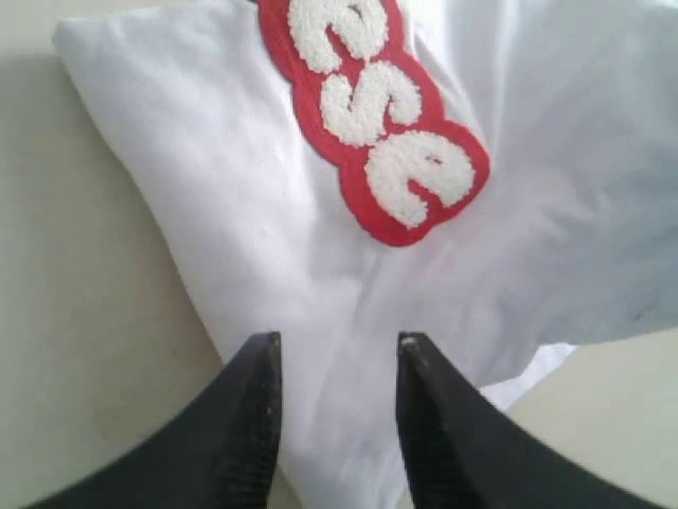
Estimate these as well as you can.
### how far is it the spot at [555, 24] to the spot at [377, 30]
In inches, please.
4.4 in

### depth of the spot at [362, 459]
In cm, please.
19.6 cm

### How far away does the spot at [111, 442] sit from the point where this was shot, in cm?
19.2 cm

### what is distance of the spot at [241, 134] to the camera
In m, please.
0.197 m

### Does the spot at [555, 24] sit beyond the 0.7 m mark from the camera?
No

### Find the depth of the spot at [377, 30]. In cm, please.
22.1 cm

